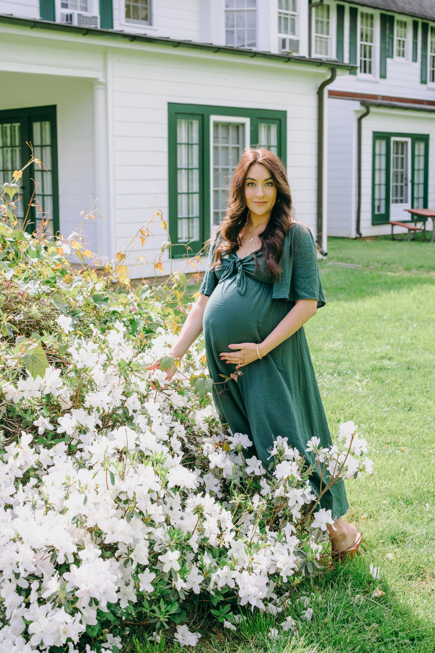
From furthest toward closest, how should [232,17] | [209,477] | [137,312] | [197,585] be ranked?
[232,17]
[137,312]
[209,477]
[197,585]

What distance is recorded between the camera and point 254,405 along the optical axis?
2797 mm

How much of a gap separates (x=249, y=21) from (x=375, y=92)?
7526 millimetres

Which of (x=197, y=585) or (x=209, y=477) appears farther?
(x=209, y=477)

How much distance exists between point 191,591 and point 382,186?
17.1m

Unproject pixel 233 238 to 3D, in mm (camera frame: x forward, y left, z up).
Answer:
(2990, -70, 394)

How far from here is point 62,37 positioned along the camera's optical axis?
27.4ft

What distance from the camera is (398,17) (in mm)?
19672

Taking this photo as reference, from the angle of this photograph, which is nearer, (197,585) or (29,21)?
(197,585)

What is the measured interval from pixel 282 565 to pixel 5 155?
1060 cm

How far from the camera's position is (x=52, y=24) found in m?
7.99

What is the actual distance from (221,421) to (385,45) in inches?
744

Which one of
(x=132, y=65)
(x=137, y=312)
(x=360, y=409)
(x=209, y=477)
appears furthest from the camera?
(x=132, y=65)

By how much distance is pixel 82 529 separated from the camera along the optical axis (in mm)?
2131

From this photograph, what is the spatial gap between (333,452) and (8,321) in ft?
5.02

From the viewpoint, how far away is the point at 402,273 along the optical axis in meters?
11.6

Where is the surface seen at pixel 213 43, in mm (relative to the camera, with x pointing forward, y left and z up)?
(12469, 67, 5296)

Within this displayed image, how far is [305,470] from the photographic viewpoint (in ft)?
9.34

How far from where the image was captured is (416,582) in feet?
9.49

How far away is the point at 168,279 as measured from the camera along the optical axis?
3502mm

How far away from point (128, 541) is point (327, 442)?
4.11 ft

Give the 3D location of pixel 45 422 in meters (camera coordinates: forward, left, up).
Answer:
(2.49, 0.64, -0.36)
